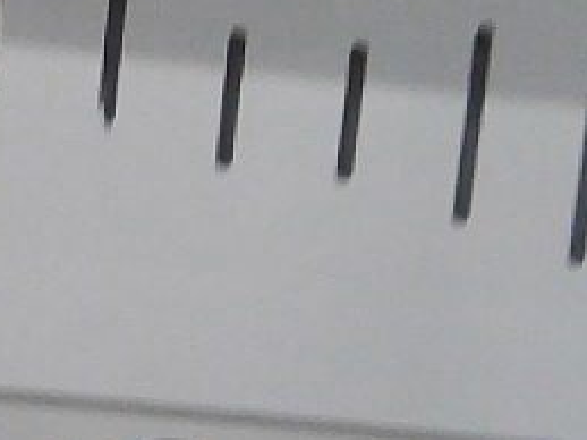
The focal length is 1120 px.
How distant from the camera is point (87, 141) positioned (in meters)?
0.88

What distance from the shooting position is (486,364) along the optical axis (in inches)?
37.45

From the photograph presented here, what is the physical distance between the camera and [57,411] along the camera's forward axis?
2.965 feet

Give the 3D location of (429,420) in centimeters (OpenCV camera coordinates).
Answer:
(11.0, 16.5, 94.5)

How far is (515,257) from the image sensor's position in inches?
37.55

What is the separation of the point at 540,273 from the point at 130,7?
39.8 cm

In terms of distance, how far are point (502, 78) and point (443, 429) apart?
0.29 m

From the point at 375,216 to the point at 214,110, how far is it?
6.19 inches

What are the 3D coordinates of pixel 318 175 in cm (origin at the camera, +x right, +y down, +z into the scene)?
(1.9, -3.6, 92.1)

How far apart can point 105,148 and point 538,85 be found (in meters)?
0.35

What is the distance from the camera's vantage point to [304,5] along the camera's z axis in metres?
0.91

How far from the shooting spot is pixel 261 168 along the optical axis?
91.2 cm

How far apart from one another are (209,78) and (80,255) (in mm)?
176

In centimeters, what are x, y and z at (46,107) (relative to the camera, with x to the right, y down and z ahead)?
(-19.6, -9.0, 87.6)

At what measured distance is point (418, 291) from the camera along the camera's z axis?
0.94m

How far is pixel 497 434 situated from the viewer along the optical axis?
0.96 m

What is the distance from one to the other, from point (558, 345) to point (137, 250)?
35.5 cm

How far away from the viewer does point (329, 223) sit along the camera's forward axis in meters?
0.92
